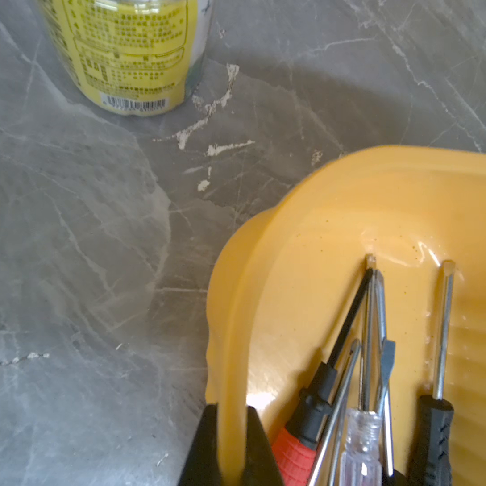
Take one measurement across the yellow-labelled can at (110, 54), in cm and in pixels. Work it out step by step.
True span ≈ 6.0 cm
Opposite edges: (60, 54), (203, 54)
Span in the image = 203 − 60 = 143 px
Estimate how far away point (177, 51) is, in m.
0.12
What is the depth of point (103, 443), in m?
0.14
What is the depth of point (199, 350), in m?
0.15
